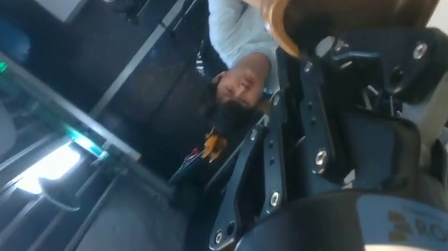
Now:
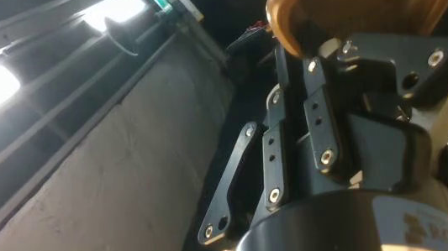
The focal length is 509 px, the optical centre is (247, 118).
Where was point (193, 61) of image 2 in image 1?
[139, 201]
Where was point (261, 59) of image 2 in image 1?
[207, 183]
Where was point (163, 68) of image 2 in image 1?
[108, 215]
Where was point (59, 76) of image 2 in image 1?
out of view
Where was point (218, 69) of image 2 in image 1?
[166, 202]
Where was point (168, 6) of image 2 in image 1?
[104, 153]
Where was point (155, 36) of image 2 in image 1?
[96, 185]
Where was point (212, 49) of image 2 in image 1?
[156, 184]
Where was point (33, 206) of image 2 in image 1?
out of view
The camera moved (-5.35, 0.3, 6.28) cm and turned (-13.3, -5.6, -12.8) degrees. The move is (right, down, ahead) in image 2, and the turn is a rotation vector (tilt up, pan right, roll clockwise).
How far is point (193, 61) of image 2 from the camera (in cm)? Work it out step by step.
Same point in image 1: (139, 201)
Lens distortion: small
Without the rotation = (139, 201) rotated by (13.3, 5.6, 12.8) degrees = (188, 63)
Disparity in x = 188 - 193 = -5 px, too small to triangulate
Depth ≈ 480.7 cm
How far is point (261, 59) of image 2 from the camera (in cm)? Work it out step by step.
Same point in image 1: (207, 183)
Lens distortion: small
Without the rotation = (207, 183) rotated by (13.3, 5.6, 12.8) degrees = (257, 60)
Disparity in x = 257 - 261 = -4 px, too small to triangulate
Depth ≈ 547.2 cm
